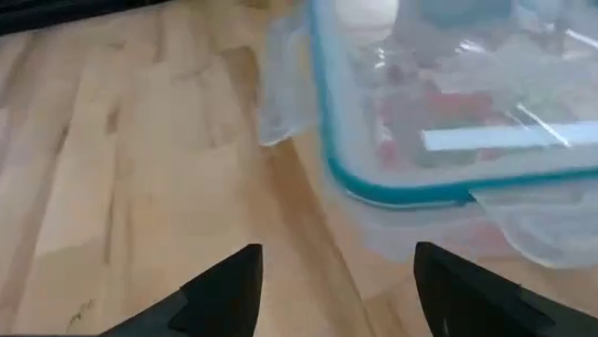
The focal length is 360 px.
**Question:** Gripper-frame vertical error to the lid at pixel (484,93)? No need to be exact. Write numbers in words.
**Answer:** four centimetres up

**Question:** Sideways adjustment for the lid at pixel (484,93)? No need to be exact. Write numbers in words.
**Answer:** thirteen centimetres to the right

**Question:** How far to go forward till I'm level with the lid at pixel (484,93)? No need to be exact. Write numbers in words.
**Answer:** nineteen centimetres

